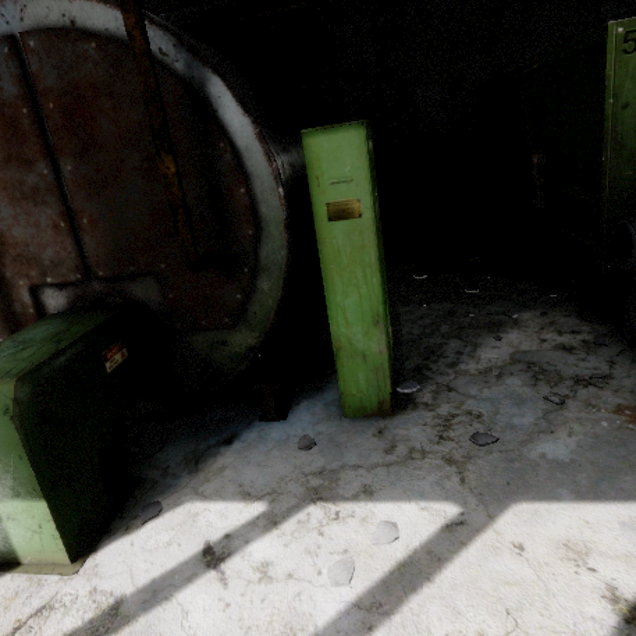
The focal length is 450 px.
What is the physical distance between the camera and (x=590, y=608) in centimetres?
233

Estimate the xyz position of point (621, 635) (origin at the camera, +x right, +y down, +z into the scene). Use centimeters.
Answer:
(140, 145, 221)

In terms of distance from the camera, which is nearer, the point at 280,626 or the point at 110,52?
the point at 280,626

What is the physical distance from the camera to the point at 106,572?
115 inches

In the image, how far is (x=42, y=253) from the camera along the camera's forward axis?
12.5 ft

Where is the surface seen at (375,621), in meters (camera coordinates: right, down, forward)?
(0.29, 1.54, 2.42)

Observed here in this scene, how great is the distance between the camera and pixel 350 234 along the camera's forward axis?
3.42 metres

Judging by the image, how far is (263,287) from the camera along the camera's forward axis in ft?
12.1

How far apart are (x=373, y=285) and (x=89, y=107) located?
2586 mm

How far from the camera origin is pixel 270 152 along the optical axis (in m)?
3.26

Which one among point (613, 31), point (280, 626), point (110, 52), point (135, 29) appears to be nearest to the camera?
point (280, 626)

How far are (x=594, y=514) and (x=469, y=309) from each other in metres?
3.36

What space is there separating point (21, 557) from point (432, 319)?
4.66m

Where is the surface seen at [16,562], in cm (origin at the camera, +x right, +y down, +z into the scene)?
(-202, 162, 308)

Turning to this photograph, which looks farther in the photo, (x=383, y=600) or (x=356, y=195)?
(x=356, y=195)

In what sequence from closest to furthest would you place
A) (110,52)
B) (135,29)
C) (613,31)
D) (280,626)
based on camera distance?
1. (280,626)
2. (135,29)
3. (110,52)
4. (613,31)

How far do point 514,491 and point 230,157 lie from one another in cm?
306

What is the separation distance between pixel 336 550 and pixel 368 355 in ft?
4.93

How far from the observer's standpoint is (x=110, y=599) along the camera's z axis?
2.75 metres

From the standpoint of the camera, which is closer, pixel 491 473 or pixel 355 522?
pixel 355 522

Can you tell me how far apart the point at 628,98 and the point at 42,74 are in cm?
507

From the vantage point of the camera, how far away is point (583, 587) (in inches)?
95.5

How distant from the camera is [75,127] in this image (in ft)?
10.9
